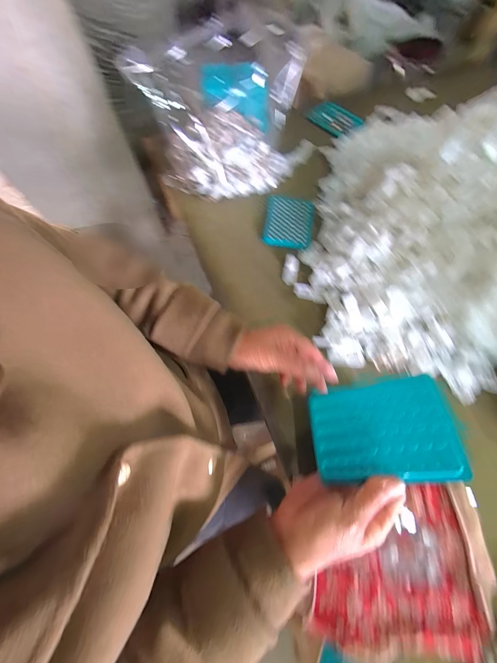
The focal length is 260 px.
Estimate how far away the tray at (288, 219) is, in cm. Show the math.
Edge pixels: (288, 197), (288, 249)
Physical size ~ 10.8 cm
Size in pixels = 249 - 197 = 52 px
Distance from the camera = focal length * physical size / size in pixels = 260 * 10.8 / 52 = 54.0 cm
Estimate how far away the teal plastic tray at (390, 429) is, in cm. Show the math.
Edge pixels: (310, 429), (458, 429)
Physical size ~ 14.9 cm
Size in pixels = 458 - 310 = 148 px
Distance from the camera = focal length * physical size / size in pixels = 260 * 14.9 / 148 = 26.2 cm
